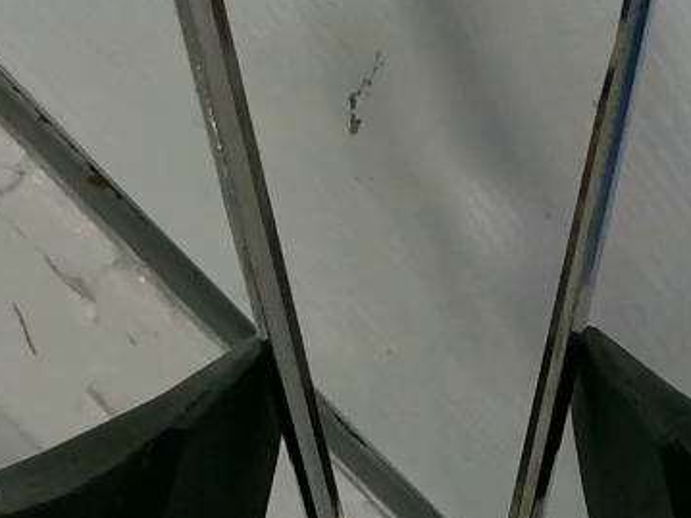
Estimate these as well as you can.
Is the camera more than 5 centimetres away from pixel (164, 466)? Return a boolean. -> true
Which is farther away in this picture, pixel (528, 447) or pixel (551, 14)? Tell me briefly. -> Pixel (528, 447), I'd say.
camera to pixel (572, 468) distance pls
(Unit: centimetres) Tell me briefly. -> Close to 23.3 centimetres.
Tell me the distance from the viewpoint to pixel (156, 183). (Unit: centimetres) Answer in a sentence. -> Its depth is about 22.3 centimetres.
